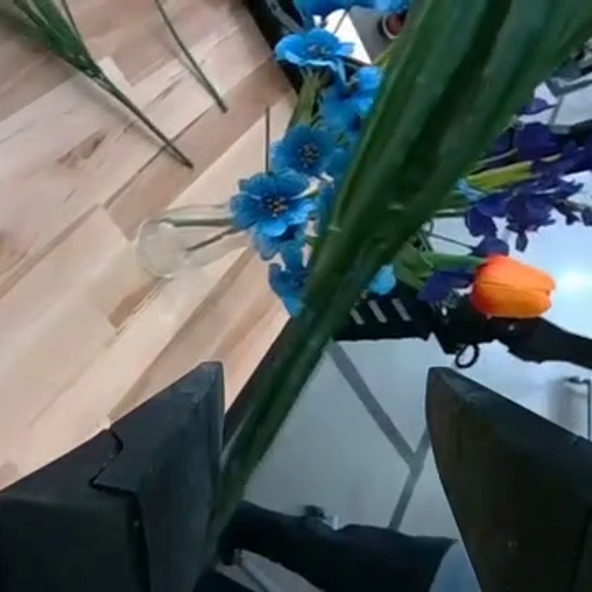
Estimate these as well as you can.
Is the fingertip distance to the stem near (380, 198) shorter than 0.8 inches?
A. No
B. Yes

A

